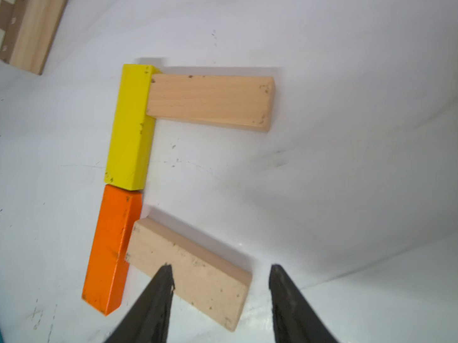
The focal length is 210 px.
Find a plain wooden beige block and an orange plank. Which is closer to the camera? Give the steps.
Plain wooden beige block: pixel (212, 283), depth ≈ 12.6 cm
Orange plank: pixel (122, 203), depth ≈ 15.3 cm
Depths: 12.6 < 15.3
Answer: plain wooden beige block
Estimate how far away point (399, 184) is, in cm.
10.9
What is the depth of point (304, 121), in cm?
12.6
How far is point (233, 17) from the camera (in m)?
0.147
